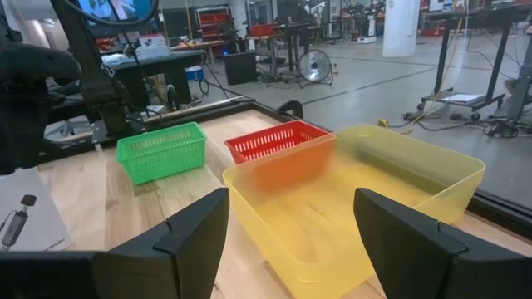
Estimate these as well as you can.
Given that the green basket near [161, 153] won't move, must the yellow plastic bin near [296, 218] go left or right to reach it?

left

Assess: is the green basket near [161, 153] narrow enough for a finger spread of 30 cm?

yes

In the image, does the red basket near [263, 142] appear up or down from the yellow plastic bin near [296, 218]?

up

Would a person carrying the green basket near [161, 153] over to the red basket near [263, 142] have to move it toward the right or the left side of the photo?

right

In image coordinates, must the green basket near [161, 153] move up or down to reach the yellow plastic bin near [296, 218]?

down

